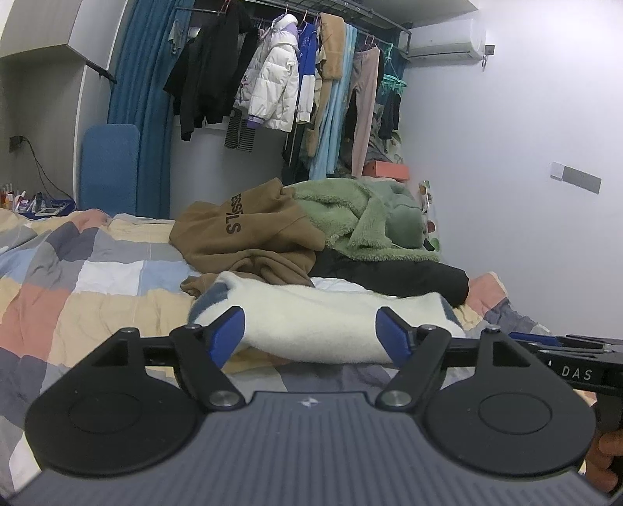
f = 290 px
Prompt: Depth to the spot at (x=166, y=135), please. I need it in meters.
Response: 2.084 m

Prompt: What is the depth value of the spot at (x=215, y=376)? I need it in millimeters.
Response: 69 mm

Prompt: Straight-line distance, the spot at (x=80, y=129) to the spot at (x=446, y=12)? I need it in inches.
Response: 115.6 in

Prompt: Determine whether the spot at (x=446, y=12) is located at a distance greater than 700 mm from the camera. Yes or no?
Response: Yes

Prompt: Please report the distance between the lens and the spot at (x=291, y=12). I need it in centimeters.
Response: 148.6 cm

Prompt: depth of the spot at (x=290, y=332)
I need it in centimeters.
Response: 43.3 cm

